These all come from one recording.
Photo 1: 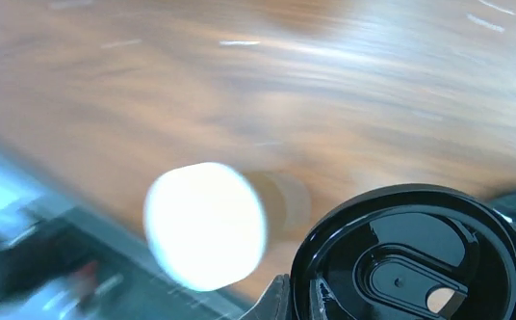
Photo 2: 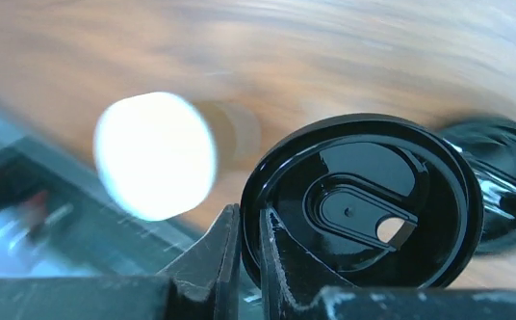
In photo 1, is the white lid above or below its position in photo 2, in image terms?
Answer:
below
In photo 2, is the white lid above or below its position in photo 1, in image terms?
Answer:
above
